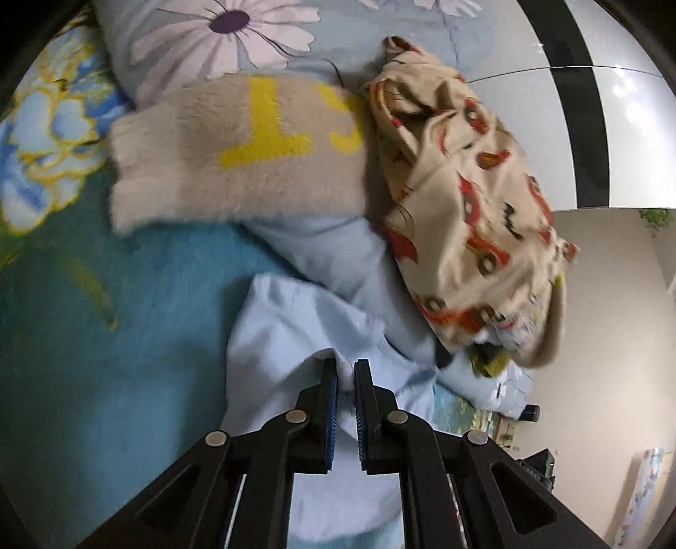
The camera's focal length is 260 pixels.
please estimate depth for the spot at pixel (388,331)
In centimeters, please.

25.9cm

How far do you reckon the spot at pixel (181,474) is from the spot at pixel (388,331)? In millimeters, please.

231mm

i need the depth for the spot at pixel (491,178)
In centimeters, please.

21.1cm

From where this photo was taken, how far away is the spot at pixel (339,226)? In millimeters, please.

183mm

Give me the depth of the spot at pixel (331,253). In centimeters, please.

19.2cm

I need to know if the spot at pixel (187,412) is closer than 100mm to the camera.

no

